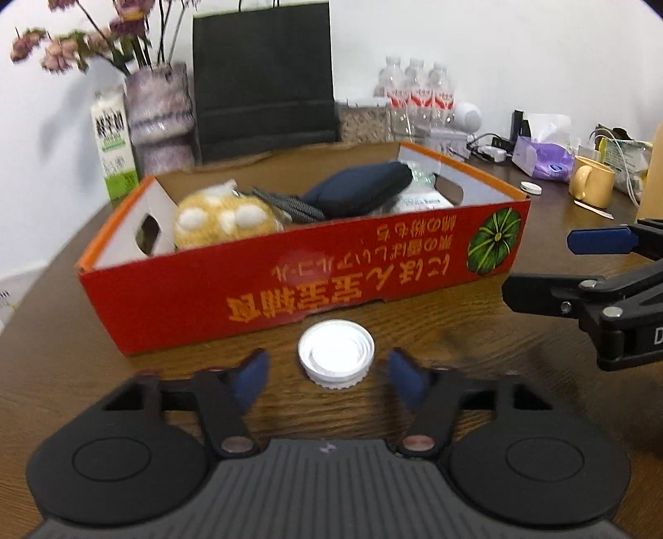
**If you set aside whichever of the white bottle cap at pixel (335, 358) and the yellow plush toy is farther from the camera, is the yellow plush toy what remains?**
No.

**Would sliding the white bottle cap at pixel (335, 358) leftward in the image start closing the horizontal gap to the yellow plush toy?**
Yes.

**Moving at the same steady speed straight from the camera, which could the gripper reach last, the yellow plush toy or the white bottle cap at pixel (335, 358)?**
The yellow plush toy.

**Which of the yellow plush toy or the white bottle cap at pixel (335, 358) survives longer if the picture is cropped upward from its bottom?**
The yellow plush toy.

**If the yellow plush toy were shoved sideways into the white bottle cap at pixel (335, 358), which side of the yellow plush toy would take the hit, left or right, as the camera sees it?**
Right.

